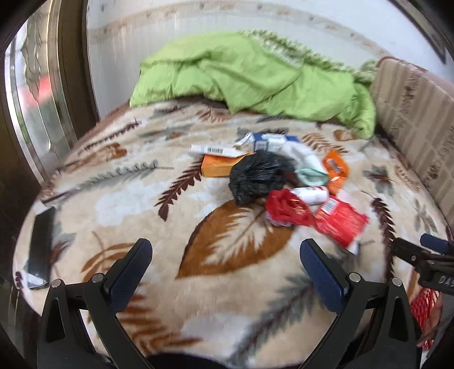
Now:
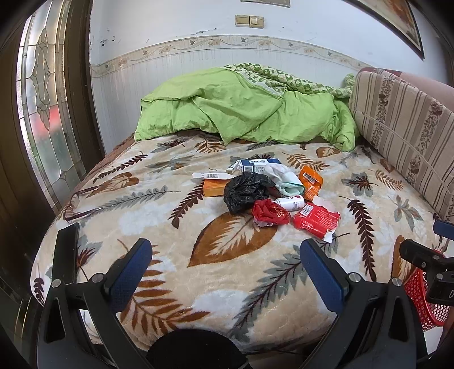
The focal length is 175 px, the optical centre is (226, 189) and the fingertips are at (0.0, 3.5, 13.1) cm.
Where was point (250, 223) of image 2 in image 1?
[261, 219]
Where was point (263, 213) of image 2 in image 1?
[282, 210]
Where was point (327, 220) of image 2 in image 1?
[353, 224]
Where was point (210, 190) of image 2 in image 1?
[212, 169]
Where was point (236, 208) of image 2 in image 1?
[245, 199]
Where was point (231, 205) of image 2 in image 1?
[239, 195]
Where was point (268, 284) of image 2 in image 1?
[280, 309]
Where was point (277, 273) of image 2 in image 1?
[292, 294]
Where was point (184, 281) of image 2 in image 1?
[170, 298]
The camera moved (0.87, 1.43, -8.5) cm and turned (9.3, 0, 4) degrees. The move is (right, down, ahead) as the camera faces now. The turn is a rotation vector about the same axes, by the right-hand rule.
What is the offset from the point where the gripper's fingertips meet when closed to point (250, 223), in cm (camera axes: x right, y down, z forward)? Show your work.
Same point in image 1: (261, 219)
Lens distortion: small
With the camera's turn undone = (261, 219) rotated by (-9.3, 0, -4) degrees = (266, 247)
Shift in y = 247 - 223 = 24 px
Pixels from centre = 247 - 189 = 58 px
Depth = (focal length · move down - pixels from centre · move ahead) / shift = (175 · 1.43 - 58 · (-8.5)) / 24 = (250.25 - (-493)) / 24 = 743.25 / 24 = 31.0 cm
Right of the camera ≈ 4.4 cm
Down from the camera ≈ 6.1 cm
Offset = (right, down, depth) - fingertips = (4.4, 6.1, 31.0) - (0.0, 3.5, 13.1) = (4.4, 2.6, 17.9) cm
Between the fingers? no
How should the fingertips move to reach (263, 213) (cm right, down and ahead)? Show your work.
Same point in image 1: (282, 210)
Lens distortion: small
With the camera's turn undone = (282, 210) rotated by (-9.3, 0, -4) degrees = (286, 235)
Shift in x = 286 - 263 = 23 px
Pixels from centre = 286 - 226 = 60 px
Depth = (focal length · move right - pixels from centre · move ahead) / shift = (175 · 0.87 - 60 · (-8.5)) / 23 = (152.25 - (-510)) / 23 = 662.25 / 23 = 28.8 cm
Right of the camera ≈ 6.3 cm
Down from the camera ≈ 4.0 cm
Offset = (right, down, depth) - fingertips = (6.3, 4.0, 28.8) - (0.0, 3.5, 13.1) = (6.3, 0.5, 15.7) cm
Between the fingers? no
